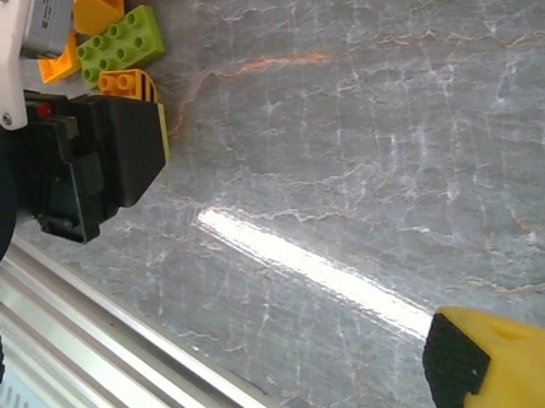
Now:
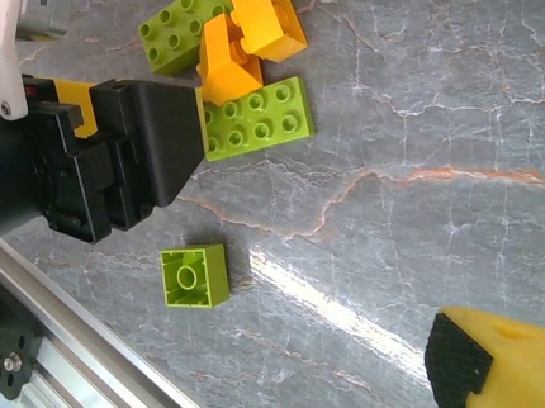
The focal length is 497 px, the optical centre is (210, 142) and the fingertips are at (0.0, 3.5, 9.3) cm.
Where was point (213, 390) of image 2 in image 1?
[115, 279]
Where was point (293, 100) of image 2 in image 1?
[142, 24]
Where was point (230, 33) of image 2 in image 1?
out of view
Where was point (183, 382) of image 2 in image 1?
[92, 278]
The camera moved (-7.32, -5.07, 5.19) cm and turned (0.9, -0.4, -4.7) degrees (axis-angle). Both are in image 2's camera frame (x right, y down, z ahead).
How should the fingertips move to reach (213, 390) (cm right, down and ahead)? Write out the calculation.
In image 1: (115, 279)
Lens distortion: small
Corrected for the turn = (115, 279) rotated by (-0.9, 0.4, 4.7) degrees = (107, 279)
Disparity in y = 279 - 390 = -111 px
Pixels from centre = 279 - 142 = 137 px
Depth = (focal length · move down - pixels from centre · move ahead) / disparity = (497 · (-5.07) - 137 · 5.19) / (-111) = (-2519.79 - 711.03) / (-111) = -3230.82 / (-111) = 29.1 cm
Right of the camera = (x - centre x) · depth / focal length = (213 - 210) · 29.1 / 497 = 0.2 cm
Down from the camera = (y - centre y) · depth / focal length = (390 - 142) · 29.1 / 497 = 14.5 cm
From the fingertips = (right, down, depth) - fingertips = (0.2, 14.5, 29.1) - (0.0, 3.5, 9.3) = (0.2, 11.0, 19.8) cm
If I closed now, would that point be between the fingertips? no
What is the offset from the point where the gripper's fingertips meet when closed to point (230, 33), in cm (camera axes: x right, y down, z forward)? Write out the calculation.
In image 1: out of view, so can't triangulate
Depth by eye ≈ 25.1 cm
Right of the camera = (x - centre x) · depth / focal length = (230 - 210) · 25.1 / 497 = 1.0 cm
Down from the camera = (y - centre y) · depth / focal length = (33 - 142) · 25.1 / 497 = -5.5 cm
From the fingertips = (right, down, depth) - fingertips = (1.0, -5.5, 25.1) - (0.0, 3.5, 9.3) = (1.0, -9.0, 15.8) cm
If I closed now, would that point be between the fingertips? no
